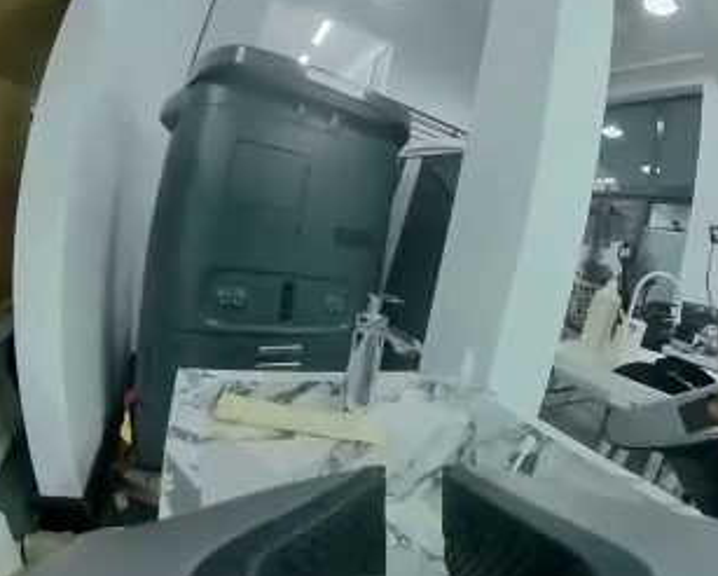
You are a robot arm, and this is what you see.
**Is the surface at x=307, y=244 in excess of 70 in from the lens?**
No

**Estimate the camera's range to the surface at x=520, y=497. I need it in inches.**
3.0

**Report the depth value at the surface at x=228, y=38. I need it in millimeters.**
1453

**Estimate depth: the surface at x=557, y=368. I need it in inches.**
37.4

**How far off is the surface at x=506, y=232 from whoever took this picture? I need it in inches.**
25.4

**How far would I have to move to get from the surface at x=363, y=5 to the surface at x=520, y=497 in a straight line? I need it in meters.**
5.349

